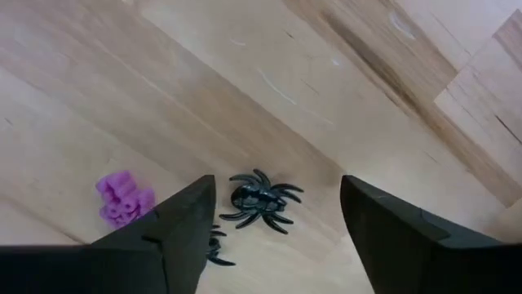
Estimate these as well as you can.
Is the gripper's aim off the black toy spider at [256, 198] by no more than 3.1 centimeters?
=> Yes
